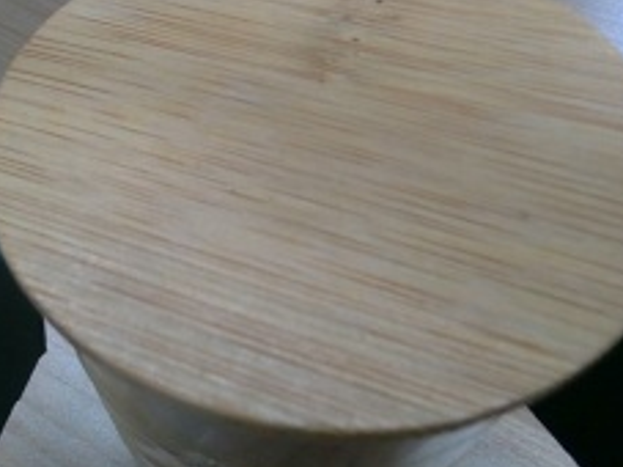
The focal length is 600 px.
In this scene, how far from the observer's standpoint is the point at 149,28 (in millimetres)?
58

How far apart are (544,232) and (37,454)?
10.8cm

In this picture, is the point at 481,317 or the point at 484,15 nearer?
the point at 481,317

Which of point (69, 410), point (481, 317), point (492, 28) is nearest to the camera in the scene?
point (481, 317)

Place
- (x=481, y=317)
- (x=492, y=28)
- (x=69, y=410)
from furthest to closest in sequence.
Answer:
(x=69, y=410) → (x=492, y=28) → (x=481, y=317)

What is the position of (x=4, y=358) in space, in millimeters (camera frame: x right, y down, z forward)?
(-39, 16, 71)

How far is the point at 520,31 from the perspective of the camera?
0.225 ft

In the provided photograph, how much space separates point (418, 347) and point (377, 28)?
40mm

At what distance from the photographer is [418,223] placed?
0.050 meters

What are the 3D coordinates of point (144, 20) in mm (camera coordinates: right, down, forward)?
(-17, -22, 59)

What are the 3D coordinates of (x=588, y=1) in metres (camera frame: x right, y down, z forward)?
(0.094, -0.081, 0.221)

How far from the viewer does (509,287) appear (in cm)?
4.5

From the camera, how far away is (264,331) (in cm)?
4.1

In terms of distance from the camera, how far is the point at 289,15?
6.8 cm

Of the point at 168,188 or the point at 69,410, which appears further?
the point at 69,410

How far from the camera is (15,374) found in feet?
0.245

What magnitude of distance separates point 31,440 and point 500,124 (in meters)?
0.109

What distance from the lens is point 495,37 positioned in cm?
6.8

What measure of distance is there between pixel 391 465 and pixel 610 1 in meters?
0.217

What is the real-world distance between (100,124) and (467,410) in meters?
0.037

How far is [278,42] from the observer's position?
64mm

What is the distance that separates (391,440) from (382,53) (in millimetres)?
41

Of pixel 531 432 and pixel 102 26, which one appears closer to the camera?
pixel 102 26
